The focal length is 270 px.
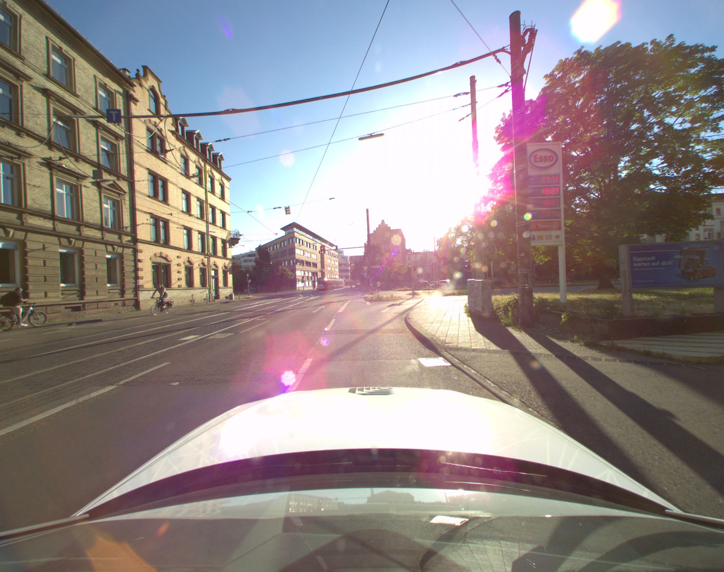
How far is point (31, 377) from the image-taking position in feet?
16.3

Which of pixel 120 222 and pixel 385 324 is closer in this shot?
pixel 385 324

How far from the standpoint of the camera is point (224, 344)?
7.20 m

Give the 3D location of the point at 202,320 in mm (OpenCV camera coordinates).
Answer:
(-8009, 1732, 13196)

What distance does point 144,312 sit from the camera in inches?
732

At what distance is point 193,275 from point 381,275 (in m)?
38.4

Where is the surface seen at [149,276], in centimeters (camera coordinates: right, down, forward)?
(-1625, -57, 2019)

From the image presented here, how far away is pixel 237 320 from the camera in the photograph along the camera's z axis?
12509mm

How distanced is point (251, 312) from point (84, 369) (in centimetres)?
1145

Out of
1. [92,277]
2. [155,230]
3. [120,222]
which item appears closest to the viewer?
[92,277]

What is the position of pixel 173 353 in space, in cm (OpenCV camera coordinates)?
(-459, 161, 641)

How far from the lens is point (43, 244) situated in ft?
44.4

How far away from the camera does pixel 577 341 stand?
5583 millimetres

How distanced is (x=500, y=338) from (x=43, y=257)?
20.6 meters

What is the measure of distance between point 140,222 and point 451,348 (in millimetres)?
23424

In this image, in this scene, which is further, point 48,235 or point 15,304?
point 48,235

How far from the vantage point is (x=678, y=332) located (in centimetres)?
530

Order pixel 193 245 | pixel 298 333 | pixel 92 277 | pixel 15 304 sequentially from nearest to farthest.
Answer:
pixel 298 333 < pixel 15 304 < pixel 92 277 < pixel 193 245

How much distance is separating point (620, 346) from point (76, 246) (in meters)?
23.3

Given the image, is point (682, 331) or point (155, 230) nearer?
point (682, 331)

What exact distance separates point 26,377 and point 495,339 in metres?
9.30

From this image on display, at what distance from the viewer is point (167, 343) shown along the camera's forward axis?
7582 mm

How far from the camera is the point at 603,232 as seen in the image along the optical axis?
55.3ft
